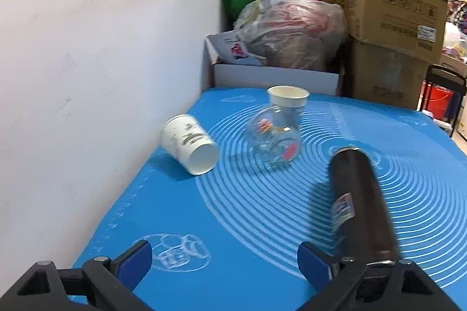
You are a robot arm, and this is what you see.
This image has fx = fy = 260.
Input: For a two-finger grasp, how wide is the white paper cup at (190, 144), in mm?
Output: 59 millimeters
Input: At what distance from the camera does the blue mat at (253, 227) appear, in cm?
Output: 29.4 centimeters
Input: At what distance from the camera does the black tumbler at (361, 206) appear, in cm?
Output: 23.6 centimeters
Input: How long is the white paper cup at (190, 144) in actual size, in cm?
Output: 10.1 centimeters
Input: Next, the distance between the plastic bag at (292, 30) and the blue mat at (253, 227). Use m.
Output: 0.654 meters
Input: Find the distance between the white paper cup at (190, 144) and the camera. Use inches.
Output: 13.9 inches
